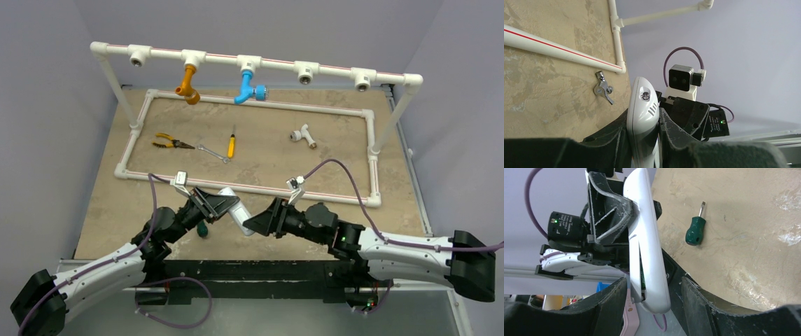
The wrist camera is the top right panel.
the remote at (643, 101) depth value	106 millimetres.
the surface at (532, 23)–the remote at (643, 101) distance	263 millimetres.
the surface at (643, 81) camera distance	115 millimetres.
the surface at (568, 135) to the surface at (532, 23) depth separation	40 millimetres.
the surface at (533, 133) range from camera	217 millimetres.
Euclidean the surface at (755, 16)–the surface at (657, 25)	480 millimetres.
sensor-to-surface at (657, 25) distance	769 millimetres.
